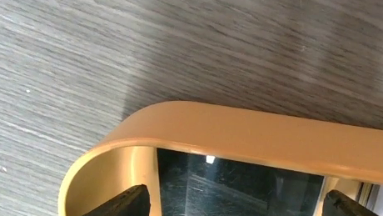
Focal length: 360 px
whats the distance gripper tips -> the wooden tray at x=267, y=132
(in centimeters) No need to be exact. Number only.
4
